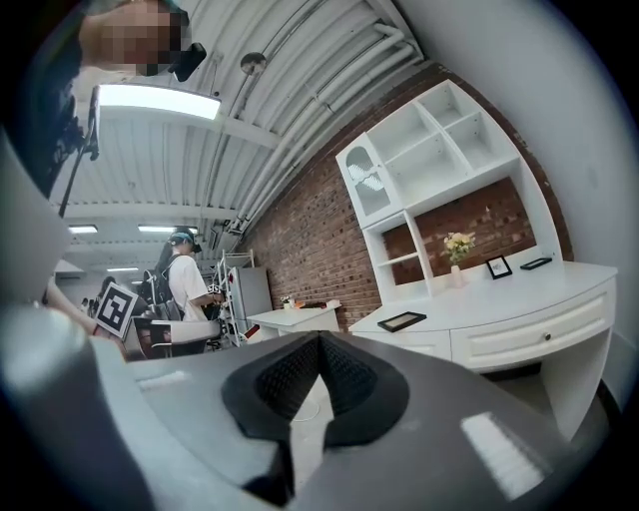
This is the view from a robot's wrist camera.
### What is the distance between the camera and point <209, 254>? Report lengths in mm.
~4006 millimeters.

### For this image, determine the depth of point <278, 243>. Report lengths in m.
~2.304 meters.

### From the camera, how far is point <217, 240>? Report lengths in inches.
~136.0 inches.

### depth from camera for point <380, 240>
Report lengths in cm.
~105.0 centimeters.

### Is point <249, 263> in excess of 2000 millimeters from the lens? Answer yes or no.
Yes.

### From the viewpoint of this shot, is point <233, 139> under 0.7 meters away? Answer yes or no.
No.

